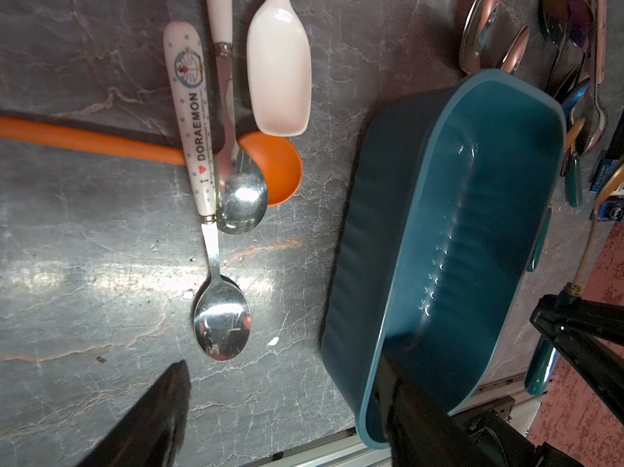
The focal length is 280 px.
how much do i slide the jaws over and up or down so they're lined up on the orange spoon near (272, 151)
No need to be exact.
Just 1 cm left and 5 cm up.
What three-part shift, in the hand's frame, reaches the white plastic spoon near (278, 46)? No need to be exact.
0 cm left, 10 cm up and 11 cm forward to reach the white plastic spoon near (278, 46).
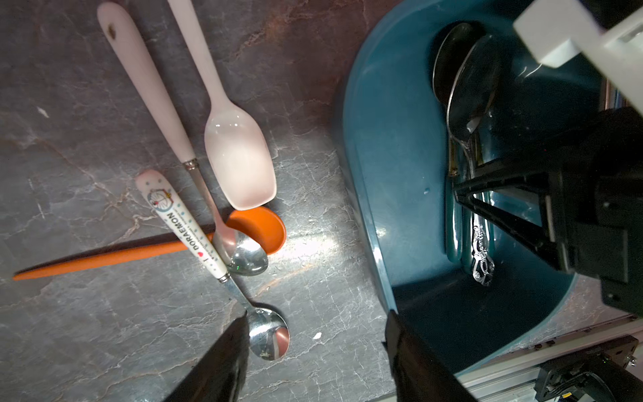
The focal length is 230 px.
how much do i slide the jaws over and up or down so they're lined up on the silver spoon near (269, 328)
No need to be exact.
Just 4 cm left and 9 cm down.
